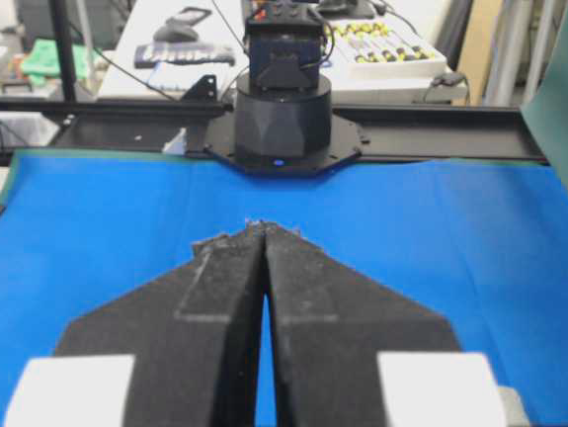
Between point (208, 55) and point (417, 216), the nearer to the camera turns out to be point (417, 216).
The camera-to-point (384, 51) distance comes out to 1.303 m.
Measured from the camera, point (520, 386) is 0.507 m away.
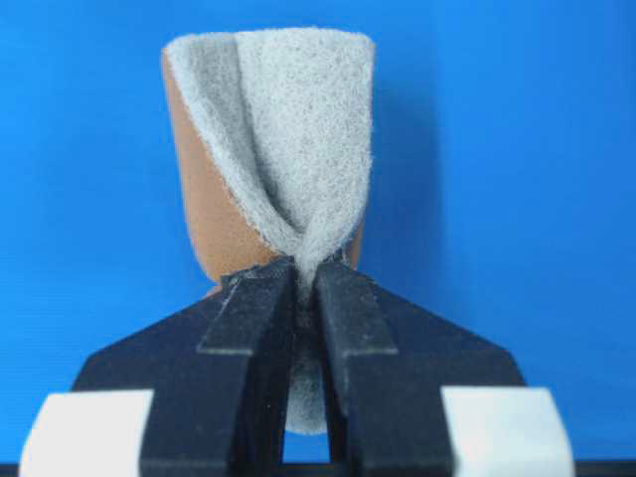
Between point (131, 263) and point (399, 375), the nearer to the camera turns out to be point (399, 375).
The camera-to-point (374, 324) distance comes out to 0.095 m.
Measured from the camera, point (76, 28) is 0.195 m away.
